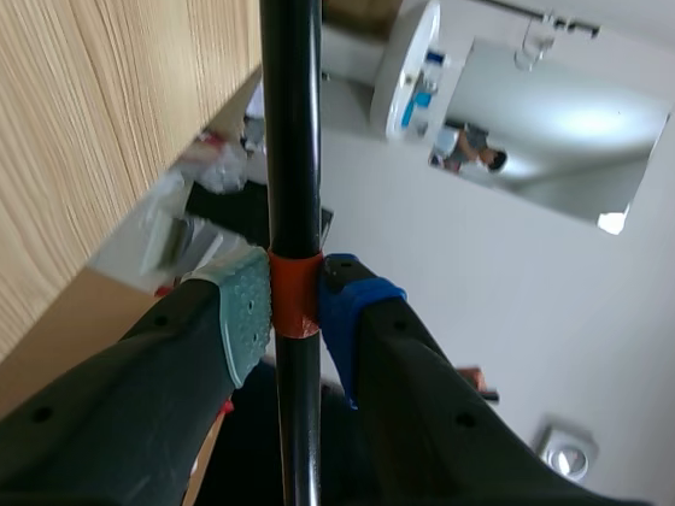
* **d_depth(point 253,178, point 65,154) (metres):** 1.80
* **measured depth of point 603,487 (metres):** 2.22
* **farther from viewpoint point 359,49 vs point 238,24:** point 359,49
* **point 534,413 camera range (metres):** 2.24
* **sensor-to-point 512,218 distance (metres):** 2.18
* **distance from point 359,49 to point 253,178 (metres):** 0.70
